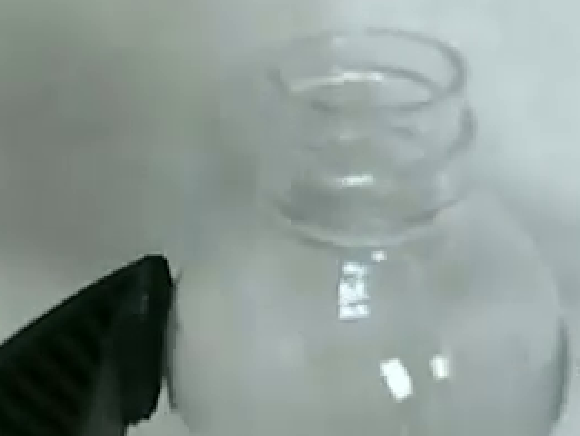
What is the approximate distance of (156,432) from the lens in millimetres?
146

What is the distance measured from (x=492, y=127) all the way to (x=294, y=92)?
0.077ft

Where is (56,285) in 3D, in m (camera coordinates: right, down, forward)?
(-0.031, 0.009, 0.131)

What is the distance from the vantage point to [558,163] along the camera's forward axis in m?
0.120

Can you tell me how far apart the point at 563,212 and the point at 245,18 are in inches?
1.80

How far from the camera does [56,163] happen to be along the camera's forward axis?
121mm

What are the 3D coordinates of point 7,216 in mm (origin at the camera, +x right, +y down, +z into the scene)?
(-36, 0, 125)

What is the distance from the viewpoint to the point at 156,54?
113 mm

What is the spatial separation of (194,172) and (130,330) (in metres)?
0.020

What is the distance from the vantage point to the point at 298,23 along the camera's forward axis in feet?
0.365

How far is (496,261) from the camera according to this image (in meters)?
0.126

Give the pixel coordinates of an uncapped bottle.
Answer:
(367, 303)

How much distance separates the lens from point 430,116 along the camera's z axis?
0.384 ft

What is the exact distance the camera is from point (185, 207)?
12.3cm
